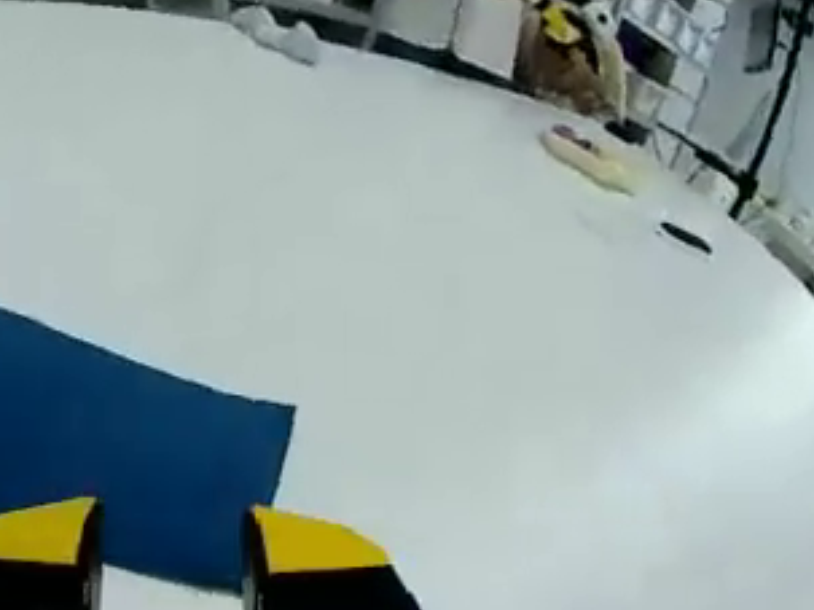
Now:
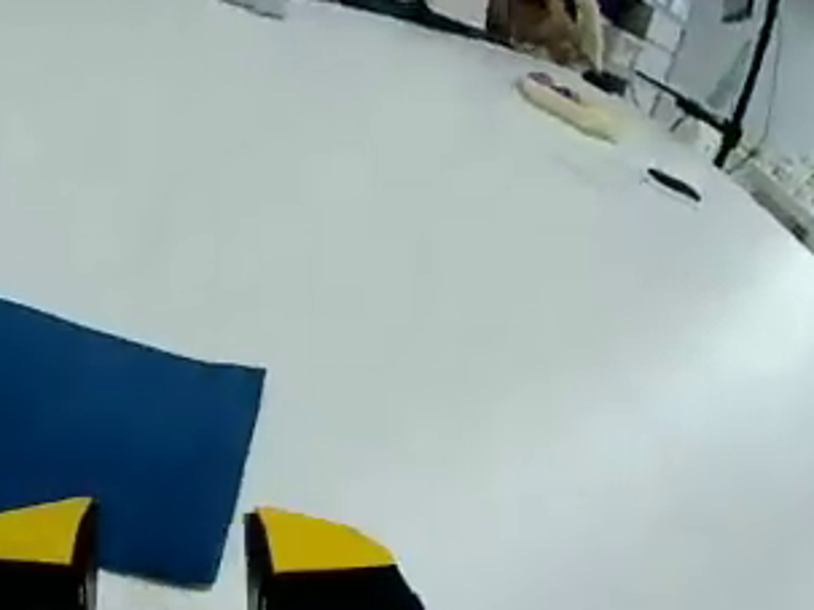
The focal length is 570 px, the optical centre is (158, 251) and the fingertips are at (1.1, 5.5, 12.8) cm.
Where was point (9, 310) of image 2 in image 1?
[50, 336]
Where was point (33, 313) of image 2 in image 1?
[73, 341]
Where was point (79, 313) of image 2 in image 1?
[118, 344]
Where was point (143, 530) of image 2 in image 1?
[168, 547]
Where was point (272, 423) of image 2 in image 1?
[301, 457]
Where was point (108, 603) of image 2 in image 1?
[111, 604]
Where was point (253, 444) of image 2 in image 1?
[283, 477]
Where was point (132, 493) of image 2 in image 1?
[158, 510]
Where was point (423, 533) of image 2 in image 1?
[442, 564]
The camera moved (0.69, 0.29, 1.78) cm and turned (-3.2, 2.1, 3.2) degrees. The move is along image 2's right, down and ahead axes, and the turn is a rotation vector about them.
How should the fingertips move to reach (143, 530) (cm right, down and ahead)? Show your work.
In image 1: (168, 547)
Lens distortion: too large to triangulate
Depth ≈ 15.2 cm
Right of the camera ≈ -0.4 cm
Down from the camera ≈ 8.2 cm
Offset = (right, down, depth) − fingertips = (-0.4, 8.2, 15.2) − (1.1, 5.5, 12.8) = (-1.5, 2.7, 2.4) cm
Between the fingers? no
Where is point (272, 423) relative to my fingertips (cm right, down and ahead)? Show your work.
In image 1: (301, 457)
Lens distortion: too large to triangulate
Depth ≈ 19.2 cm
Right of the camera ≈ 4.0 cm
Down from the camera ≈ 6.1 cm
Offset = (right, down, depth) − fingertips = (4.0, 6.1, 19.2) − (1.1, 5.5, 12.8) = (2.9, 0.6, 6.4) cm
Between the fingers? no
